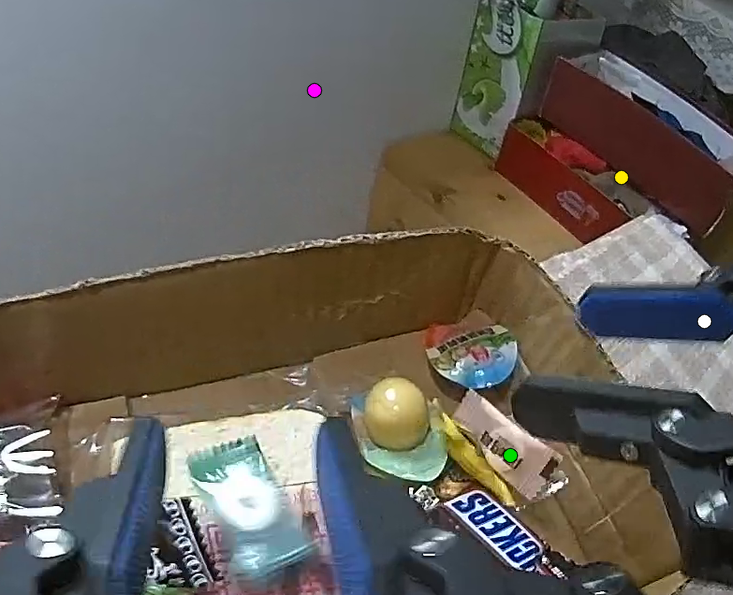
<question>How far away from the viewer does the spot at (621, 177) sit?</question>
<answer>Approximately 0.764 m</answer>
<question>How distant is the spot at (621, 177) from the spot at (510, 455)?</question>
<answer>Approximately 0.674 m</answer>
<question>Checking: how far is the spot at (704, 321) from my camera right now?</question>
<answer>Approximately 0.162 m</answer>
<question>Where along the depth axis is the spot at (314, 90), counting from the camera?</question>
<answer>Approximately 0.684 m</answer>
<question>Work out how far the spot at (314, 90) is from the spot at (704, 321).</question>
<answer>Approximately 0.609 m</answer>
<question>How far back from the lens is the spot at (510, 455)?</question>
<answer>Approximately 0.214 m</answer>
